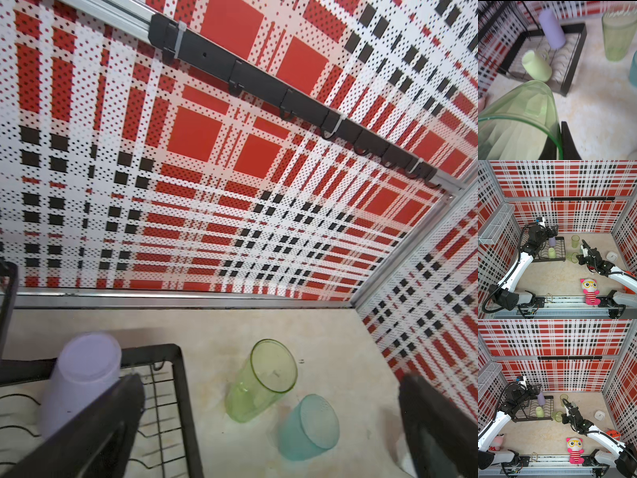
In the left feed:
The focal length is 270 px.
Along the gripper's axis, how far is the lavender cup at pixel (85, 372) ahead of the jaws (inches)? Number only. 5.3
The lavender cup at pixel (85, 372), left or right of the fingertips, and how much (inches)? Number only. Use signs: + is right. -7.8
